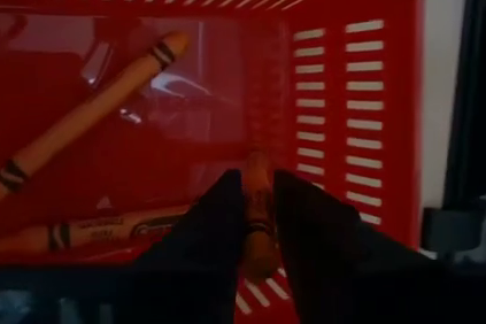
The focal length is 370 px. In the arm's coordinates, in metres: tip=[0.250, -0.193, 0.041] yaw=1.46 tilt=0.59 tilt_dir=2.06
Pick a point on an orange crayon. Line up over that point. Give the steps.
Orange crayon: pixel (257, 192)
Where the gripper would land: (198, 165)
Gap right in the picture ~ -0.008 m, after correcting for the viewing angle (in raw pixels, the point is right of the landing spot)
Gap up in the picture ~ 0.001 m
Picture right, in the arm's axes = (cos(yaw), sin(yaw)) = (cos(1.46), sin(1.46)) = (0.111, 0.994)
Picture up, in the arm's axes = (-sin(yaw), cos(yaw)) = (-0.994, 0.111)
Move = gap right * picture right + gap up * picture up = -0.008 * (0.111, 0.994) + 0.001 * (-0.994, 0.111) = (-0.002, -0.008) m
New position = tip + move = (0.250, -0.193) + (-0.002, -0.008) = (0.248, -0.201) m
Length of the move = sqrt((-0.002)**2 + (-0.008)**2) = 0.008 m
Lined up before the move (within 0.02 m)? 0.008 < 0.02, so yes
